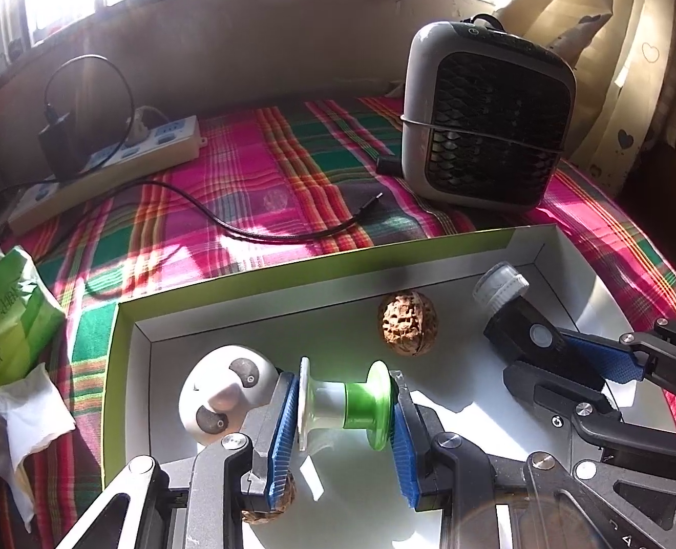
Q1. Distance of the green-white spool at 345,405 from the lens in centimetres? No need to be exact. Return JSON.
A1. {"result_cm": 10}

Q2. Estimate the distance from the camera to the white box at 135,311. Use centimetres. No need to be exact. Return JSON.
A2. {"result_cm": 12}

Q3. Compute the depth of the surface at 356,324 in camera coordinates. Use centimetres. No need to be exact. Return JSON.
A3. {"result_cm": 15}

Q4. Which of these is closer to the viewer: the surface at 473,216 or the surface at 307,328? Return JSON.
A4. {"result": "surface at 307,328"}

